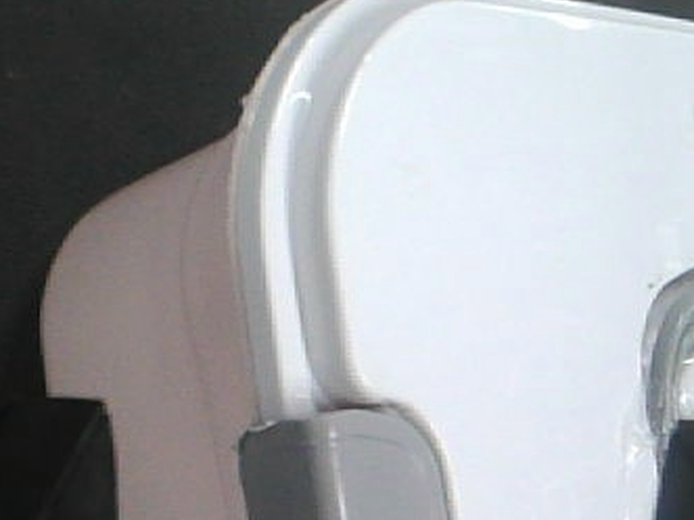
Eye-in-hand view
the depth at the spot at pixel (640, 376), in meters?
0.233 meters
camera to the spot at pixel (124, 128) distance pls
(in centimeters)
33.6 centimeters
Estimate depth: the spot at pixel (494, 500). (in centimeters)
19.9 centimeters
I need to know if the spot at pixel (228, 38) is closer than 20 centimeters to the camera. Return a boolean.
False
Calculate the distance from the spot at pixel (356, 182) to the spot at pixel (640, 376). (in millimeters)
90 millimeters
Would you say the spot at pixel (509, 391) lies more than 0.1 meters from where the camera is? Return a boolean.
True
